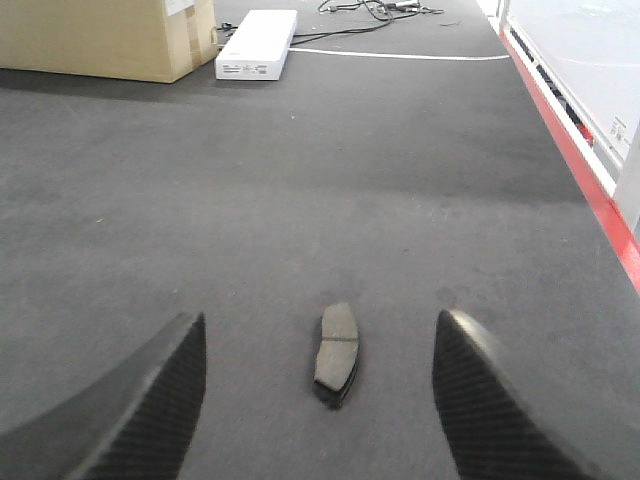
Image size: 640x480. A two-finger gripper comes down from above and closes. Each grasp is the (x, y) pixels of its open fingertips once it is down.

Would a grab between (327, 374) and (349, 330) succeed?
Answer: No

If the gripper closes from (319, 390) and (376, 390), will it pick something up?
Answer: No

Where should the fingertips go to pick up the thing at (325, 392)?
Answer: [[308, 348], [370, 354]]

